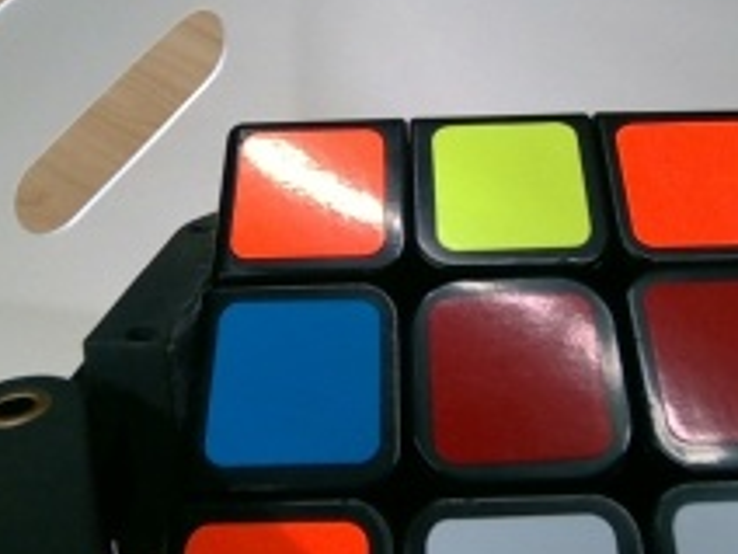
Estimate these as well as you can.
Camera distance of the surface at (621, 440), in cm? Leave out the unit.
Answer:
6.8
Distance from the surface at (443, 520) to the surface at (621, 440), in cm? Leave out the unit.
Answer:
1.8
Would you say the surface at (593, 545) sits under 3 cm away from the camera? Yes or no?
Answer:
no
